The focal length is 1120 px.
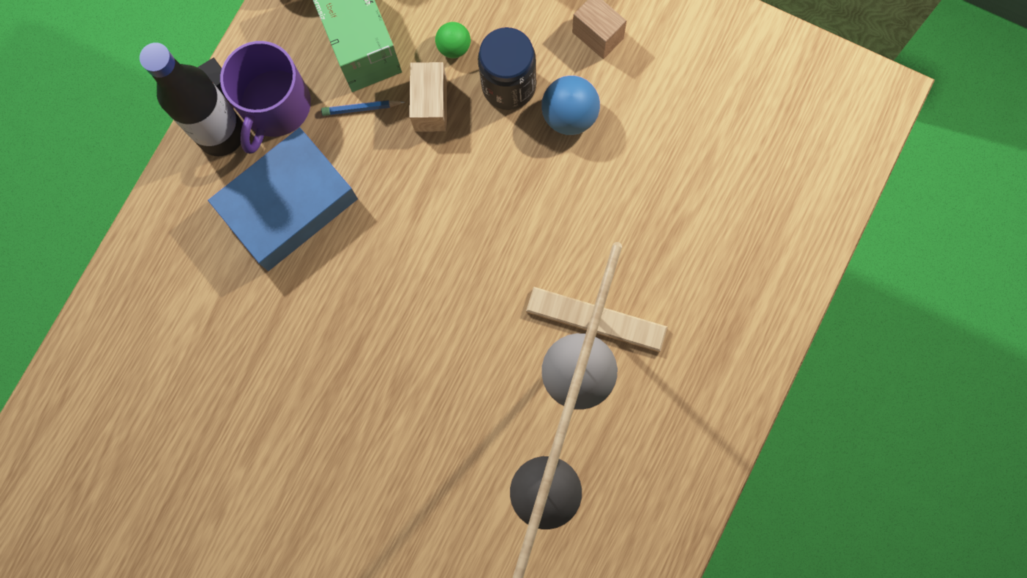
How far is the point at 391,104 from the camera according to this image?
1.336 metres

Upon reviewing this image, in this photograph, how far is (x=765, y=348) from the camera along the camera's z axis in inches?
50.27

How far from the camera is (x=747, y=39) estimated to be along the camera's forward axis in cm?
134.9

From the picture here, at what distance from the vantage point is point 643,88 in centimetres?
134.0

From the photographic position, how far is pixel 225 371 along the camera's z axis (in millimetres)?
1288

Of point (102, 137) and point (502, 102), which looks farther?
point (102, 137)

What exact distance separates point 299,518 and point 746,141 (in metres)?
0.677

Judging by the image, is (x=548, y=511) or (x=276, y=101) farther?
(x=276, y=101)

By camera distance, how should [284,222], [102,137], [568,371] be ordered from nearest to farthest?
[568,371] → [284,222] → [102,137]

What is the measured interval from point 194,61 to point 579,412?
1336 millimetres

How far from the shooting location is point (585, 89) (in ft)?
4.181

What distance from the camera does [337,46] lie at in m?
1.273

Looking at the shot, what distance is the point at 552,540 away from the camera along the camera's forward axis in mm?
1242

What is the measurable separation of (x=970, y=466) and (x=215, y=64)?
1508 mm

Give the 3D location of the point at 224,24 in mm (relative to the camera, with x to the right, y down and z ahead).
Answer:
(-580, -532, 2245)

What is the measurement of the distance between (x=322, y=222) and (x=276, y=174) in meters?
0.075

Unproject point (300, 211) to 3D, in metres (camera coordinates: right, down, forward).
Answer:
(-0.243, -0.088, 1.274)

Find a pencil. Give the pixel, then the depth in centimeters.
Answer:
(359, 107), 133.5 centimeters
